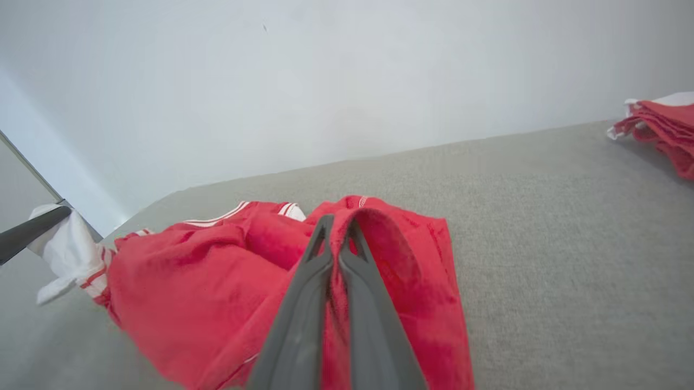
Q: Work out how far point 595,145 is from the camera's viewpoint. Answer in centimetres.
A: 28.4 cm
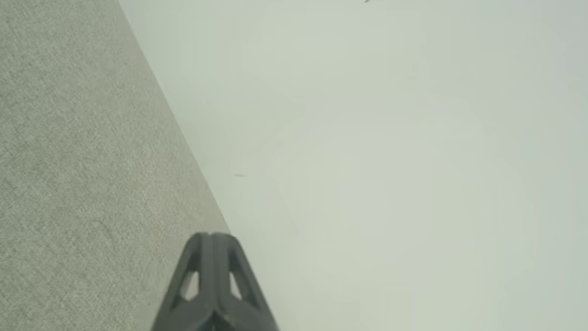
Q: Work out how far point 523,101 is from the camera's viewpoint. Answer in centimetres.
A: 69.2 cm
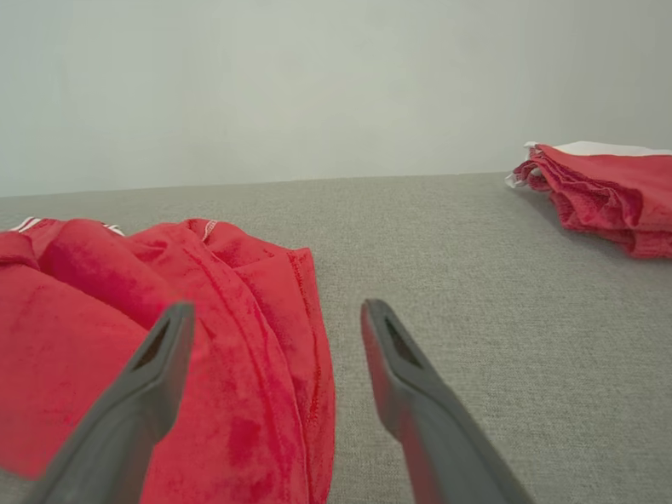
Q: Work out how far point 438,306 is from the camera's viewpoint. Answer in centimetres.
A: 26.3 cm
